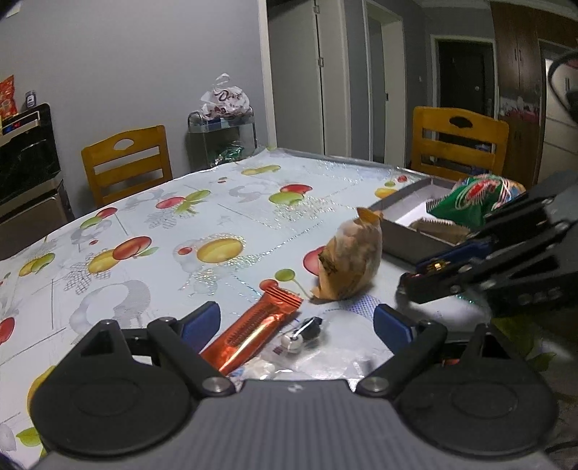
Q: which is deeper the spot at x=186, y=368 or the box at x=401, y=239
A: The box at x=401, y=239
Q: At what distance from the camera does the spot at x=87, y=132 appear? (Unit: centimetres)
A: 92.4 cm
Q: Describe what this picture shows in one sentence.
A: A black gripper is over a table with a fruit-patterned cloth, on which lie several small packaged items and a grey box, with wooden chairs and grey walls behind.
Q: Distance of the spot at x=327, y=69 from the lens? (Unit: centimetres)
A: 207.6 cm
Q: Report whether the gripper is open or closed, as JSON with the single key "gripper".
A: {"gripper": "open"}
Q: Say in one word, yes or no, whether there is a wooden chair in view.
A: Yes
